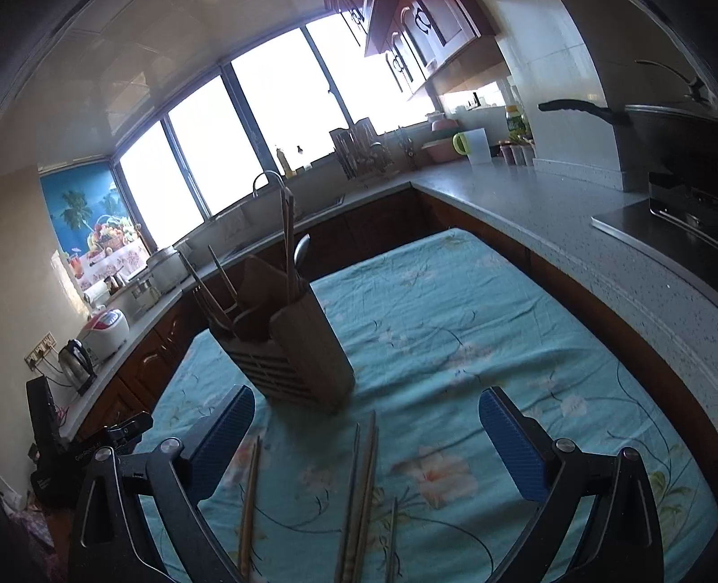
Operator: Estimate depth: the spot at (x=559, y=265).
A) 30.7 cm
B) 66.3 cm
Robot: A
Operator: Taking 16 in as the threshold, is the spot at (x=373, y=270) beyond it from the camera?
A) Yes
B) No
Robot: A
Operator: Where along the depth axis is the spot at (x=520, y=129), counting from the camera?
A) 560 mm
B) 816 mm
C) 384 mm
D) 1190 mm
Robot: B
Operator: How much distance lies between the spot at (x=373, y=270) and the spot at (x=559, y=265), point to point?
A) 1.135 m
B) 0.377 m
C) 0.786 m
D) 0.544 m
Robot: B
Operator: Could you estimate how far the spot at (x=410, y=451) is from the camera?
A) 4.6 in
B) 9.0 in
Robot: B
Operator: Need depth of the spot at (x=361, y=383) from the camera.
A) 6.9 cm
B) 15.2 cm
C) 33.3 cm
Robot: C
